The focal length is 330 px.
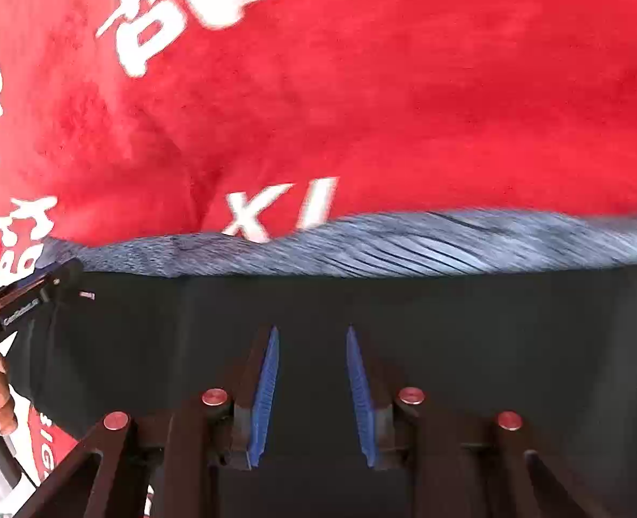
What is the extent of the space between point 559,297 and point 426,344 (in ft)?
0.247

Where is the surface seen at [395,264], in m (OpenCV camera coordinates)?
(0.042, 0.003, 0.178)

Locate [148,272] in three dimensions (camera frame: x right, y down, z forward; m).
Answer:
(-0.148, 0.012, 0.262)

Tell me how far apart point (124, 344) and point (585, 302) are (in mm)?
331

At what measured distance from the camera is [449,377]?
146mm

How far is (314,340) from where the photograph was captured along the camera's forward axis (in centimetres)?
18.2

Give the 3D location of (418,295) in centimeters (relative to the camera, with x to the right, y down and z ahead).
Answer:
(5.2, 1.9, 16.7)

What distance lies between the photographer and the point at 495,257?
156 millimetres

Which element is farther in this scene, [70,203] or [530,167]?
[70,203]

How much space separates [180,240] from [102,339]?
128 mm

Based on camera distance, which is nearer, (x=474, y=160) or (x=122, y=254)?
(x=474, y=160)

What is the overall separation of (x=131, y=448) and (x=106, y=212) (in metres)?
0.343

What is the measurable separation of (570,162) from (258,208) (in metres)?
0.222

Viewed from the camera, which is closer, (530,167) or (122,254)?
(530,167)

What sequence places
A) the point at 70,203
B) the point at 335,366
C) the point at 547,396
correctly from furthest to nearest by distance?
the point at 70,203 > the point at 335,366 > the point at 547,396

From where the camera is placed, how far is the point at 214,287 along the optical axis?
226 mm

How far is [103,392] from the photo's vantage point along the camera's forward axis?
0.234 m

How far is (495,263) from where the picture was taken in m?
0.155

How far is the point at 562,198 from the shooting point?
0.155 metres

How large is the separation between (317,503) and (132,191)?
32.1cm

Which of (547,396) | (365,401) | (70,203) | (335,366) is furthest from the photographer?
(70,203)

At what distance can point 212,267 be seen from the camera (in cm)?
23.3

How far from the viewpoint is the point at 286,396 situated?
0.577 feet
